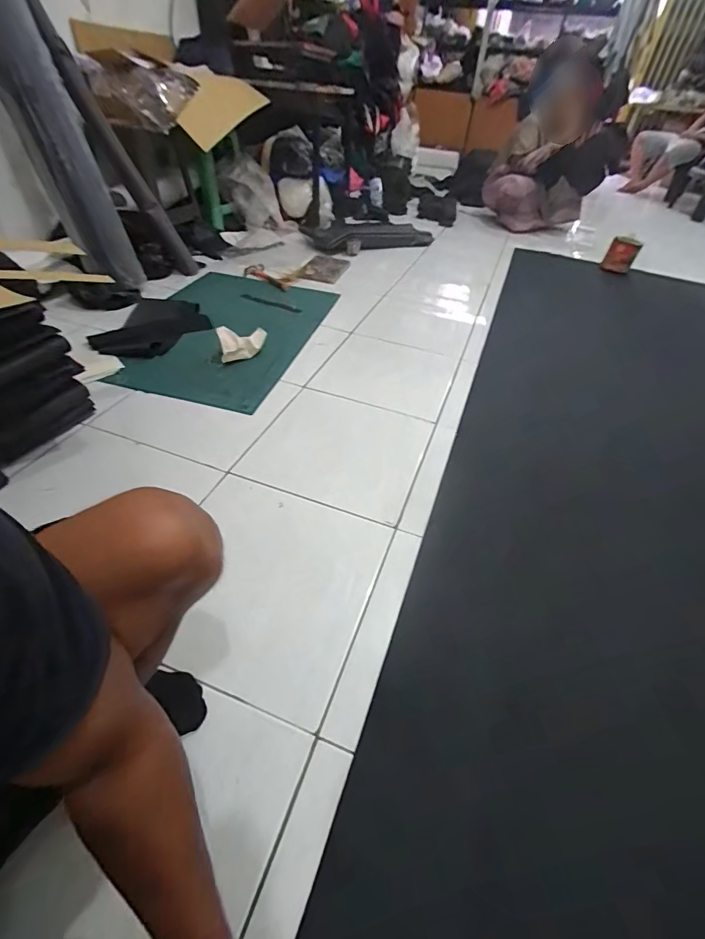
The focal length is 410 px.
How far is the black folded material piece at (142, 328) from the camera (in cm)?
135.9
